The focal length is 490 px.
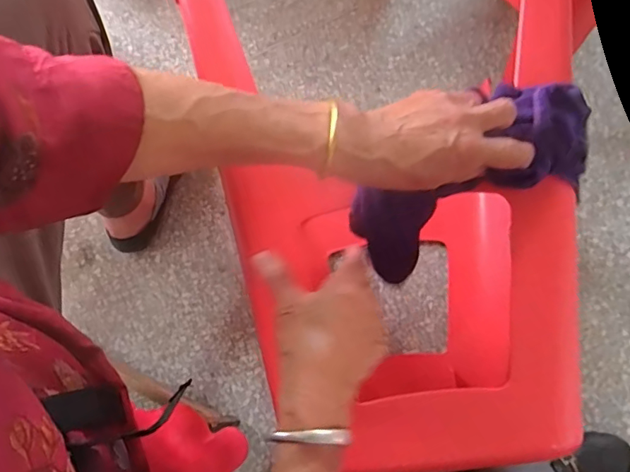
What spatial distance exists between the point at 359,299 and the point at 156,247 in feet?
1.727

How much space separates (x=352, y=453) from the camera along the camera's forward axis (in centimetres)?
42.6

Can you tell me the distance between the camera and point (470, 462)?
418mm

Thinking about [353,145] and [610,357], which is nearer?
[353,145]

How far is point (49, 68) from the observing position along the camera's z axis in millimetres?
261

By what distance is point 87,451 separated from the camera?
1.032 ft

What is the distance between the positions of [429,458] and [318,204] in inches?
9.62

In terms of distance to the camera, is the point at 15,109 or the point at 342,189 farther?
the point at 342,189

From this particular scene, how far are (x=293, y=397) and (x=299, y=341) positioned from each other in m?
0.037

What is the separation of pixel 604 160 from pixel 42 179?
0.813 m

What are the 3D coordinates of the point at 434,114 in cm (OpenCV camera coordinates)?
(8.8, -8.9, 36.1)

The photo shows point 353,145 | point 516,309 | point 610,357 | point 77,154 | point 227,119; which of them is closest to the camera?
point 77,154

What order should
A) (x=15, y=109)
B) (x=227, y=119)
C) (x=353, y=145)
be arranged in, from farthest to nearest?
(x=353, y=145)
(x=227, y=119)
(x=15, y=109)

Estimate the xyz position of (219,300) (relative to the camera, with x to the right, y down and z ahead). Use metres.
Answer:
(-0.149, 0.101, 0.769)

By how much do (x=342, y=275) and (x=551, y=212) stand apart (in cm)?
20.1

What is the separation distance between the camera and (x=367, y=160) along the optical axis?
1.135 ft

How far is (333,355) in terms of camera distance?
1.082 ft

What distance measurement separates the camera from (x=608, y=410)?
71.5cm

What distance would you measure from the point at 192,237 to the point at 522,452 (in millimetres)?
564

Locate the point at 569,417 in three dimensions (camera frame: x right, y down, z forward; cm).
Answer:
(21.8, 15.6, 42.4)

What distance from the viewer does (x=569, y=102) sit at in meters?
0.412

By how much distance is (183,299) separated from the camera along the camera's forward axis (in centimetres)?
77.1

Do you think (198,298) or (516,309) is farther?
(198,298)
